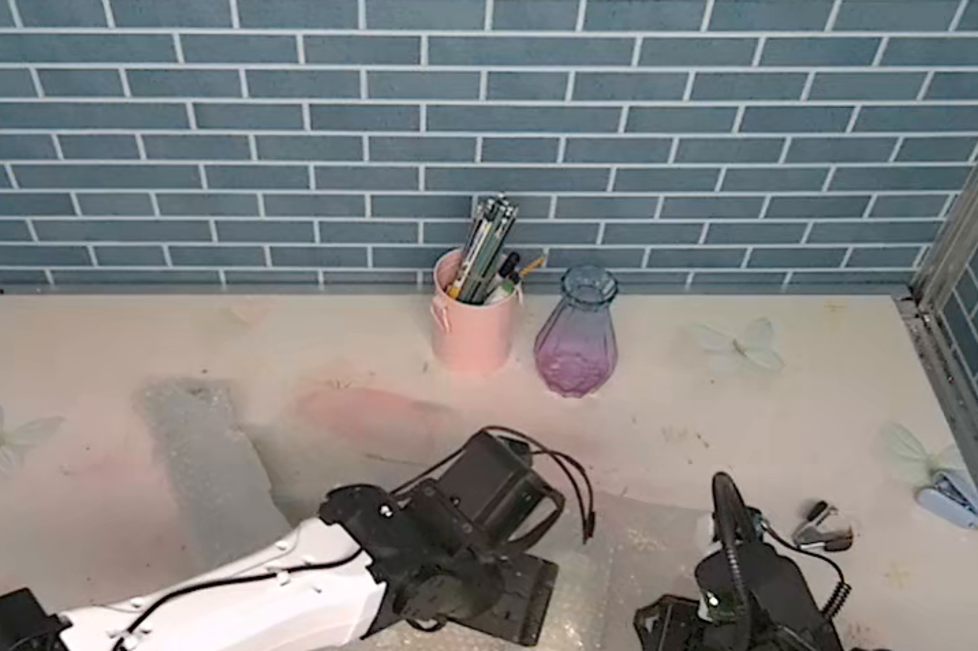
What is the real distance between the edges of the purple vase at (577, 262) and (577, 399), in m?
0.155
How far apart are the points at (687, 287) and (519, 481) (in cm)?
70.6
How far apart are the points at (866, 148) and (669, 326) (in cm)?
28.9
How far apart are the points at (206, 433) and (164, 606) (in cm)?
52.6
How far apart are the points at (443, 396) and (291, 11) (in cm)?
43.9
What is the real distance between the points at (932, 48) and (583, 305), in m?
0.438
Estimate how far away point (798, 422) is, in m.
1.117
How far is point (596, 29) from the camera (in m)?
1.002
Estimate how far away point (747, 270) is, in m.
1.258
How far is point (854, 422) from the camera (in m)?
1.119
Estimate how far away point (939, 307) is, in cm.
127.0
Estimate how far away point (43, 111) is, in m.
1.073
